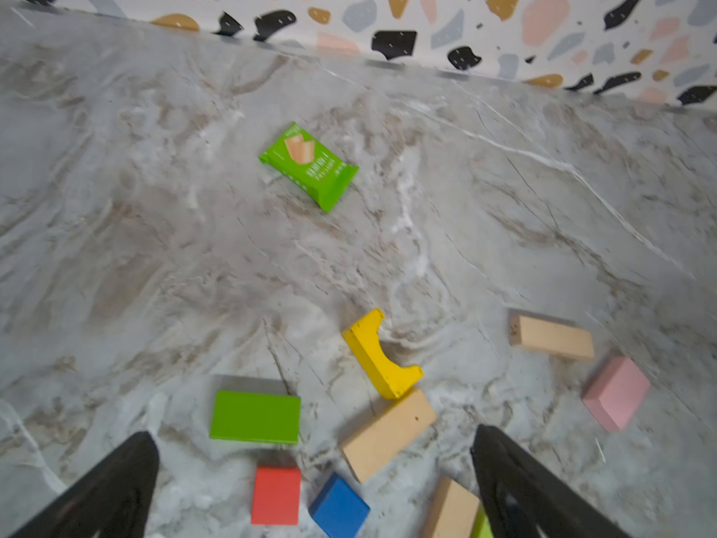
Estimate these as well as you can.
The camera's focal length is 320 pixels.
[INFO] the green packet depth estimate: 30.4 cm
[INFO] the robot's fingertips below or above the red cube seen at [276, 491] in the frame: above
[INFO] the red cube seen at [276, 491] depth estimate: 21.2 cm
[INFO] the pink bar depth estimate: 28.4 cm
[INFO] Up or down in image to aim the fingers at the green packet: up
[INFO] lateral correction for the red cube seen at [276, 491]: left
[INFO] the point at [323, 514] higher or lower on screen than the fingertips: lower
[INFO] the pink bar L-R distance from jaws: right 26.8 cm
